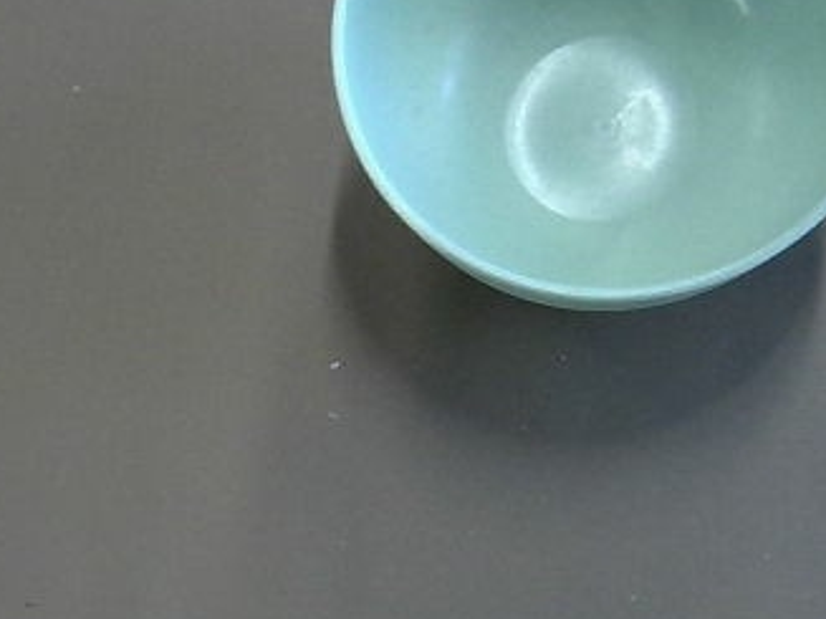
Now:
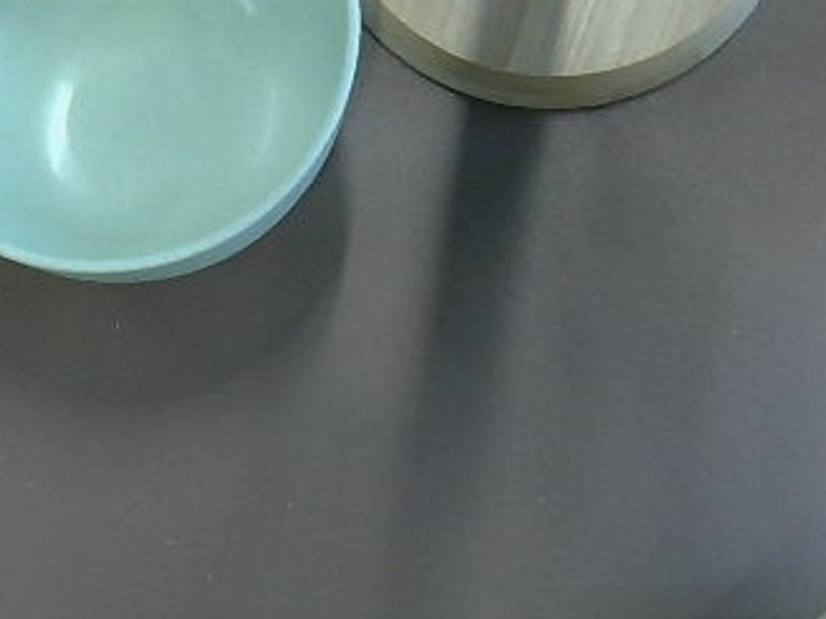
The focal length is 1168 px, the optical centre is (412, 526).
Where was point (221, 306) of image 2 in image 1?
[680, 333]
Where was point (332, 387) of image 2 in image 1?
[812, 423]
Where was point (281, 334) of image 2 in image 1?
[751, 363]
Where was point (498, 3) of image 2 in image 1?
out of view
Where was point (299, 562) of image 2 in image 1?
out of view
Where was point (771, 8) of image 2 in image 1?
out of view
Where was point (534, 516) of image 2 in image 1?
out of view
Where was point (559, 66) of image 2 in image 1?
out of view
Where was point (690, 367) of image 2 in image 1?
out of view
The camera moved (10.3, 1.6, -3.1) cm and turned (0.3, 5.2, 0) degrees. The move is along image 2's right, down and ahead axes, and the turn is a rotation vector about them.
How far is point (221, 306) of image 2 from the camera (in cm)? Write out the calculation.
In image 1: (680, 333)
Lens distortion: small
Corrected for the turn = (680, 333) rotated by (-0.3, -5.2, 0) degrees = (570, 342)
Shift in x = 570 - 221 = 349 px
Pixels from centre = 570 - 412 = 158 px
Depth = (focal length * move right - pixels from centre * move ahead) / shift = (1168 * 10.3 - 158 * (-3.1)) / 349 = (12030.4 - (-489.8)) / 349 = 12520.2 / 349 = 35.9 cm
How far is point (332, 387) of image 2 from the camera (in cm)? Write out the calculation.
In image 1: (812, 423)
Lens distortion: small
Corrected for the turn = (812, 423) rotated by (-0.3, -5.2, 0) degrees = (697, 432)
Shift in x = 697 - 332 = 365 px
Pixels from centre = 697 - 412 = 285 px
Depth = (focal length * move right - pixels from centre * move ahead) / shift = (1168 * 10.3 - 285 * (-3.1)) / 365 = (12030.4 - (-883.5)) / 365 = 12913.9 / 365 = 35.4 cm
